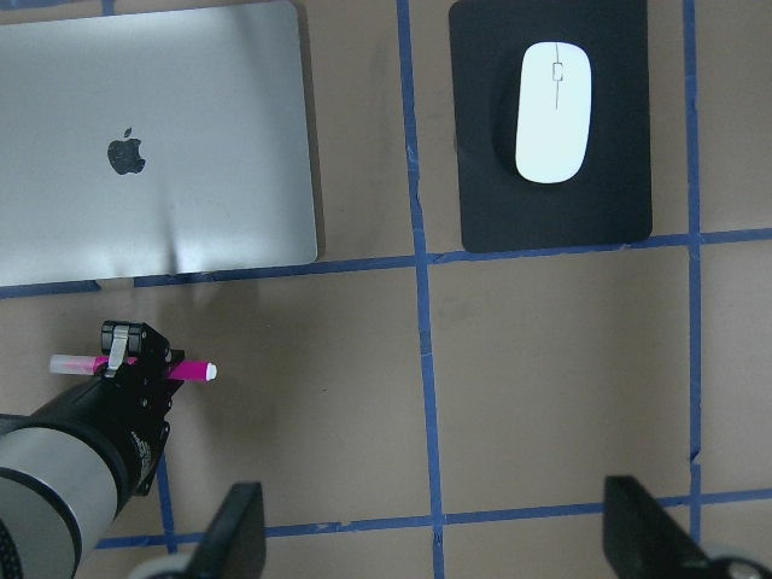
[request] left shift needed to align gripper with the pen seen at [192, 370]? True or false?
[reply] True
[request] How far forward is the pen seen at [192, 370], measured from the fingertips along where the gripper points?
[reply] 26.9 centimetres
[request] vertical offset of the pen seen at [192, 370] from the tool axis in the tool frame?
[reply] Down: 3.2 centimetres
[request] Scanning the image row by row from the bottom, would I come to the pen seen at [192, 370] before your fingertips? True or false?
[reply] False
